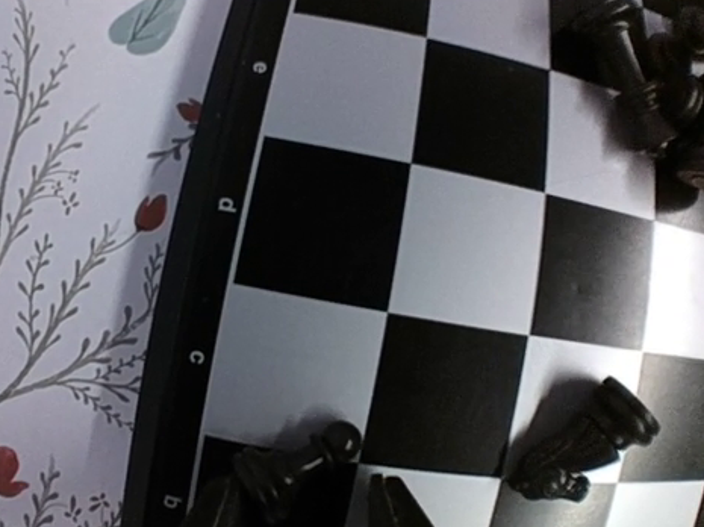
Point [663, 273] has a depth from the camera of 11 cm.
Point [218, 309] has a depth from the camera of 10 cm.
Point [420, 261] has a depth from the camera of 11 cm.
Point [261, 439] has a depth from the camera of 10 cm.
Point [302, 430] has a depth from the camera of 10 cm.
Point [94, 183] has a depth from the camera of 12 cm.
